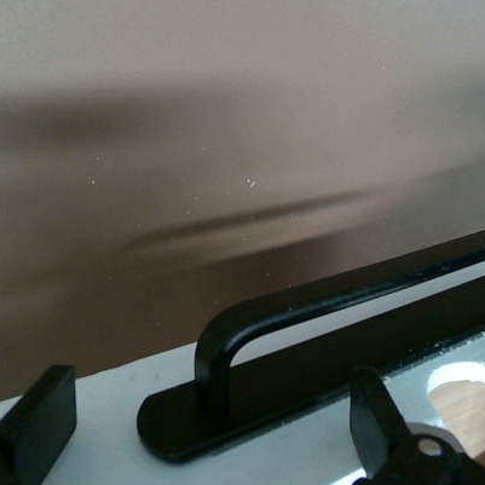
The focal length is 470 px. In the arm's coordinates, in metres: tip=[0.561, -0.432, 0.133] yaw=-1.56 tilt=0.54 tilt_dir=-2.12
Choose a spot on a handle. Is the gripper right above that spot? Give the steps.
Handle: pixel (244, 322)
Spot straight below the gripper: (215, 377)
Offset right in the image ≈ 0.008 m
Offset up in the image ≈ 0.025 m
Image right, in the arm's axes = (cos(yaw), sin(yaw)) = (cos(-1.56), sin(-1.56)) = (0.011, -1.000)
Image up, in the arm's axes = (-sin(yaw), cos(yaw)) = (1.000, 0.011)
Move = offset right × image right + offset up × image up = 0.008 × (0.011, -1.000) + 0.025 × (1.000, 0.011) = (0.025, -0.008) m
Goal = tip + move = (0.561, -0.432) + (0.025, -0.008) = (0.586, -0.440) m
Distance to move = √(0.025² + (-0.008)²) = 0.026 m
Lined up (within 0.02 m)? 0.026 ≥ 0.02, so no
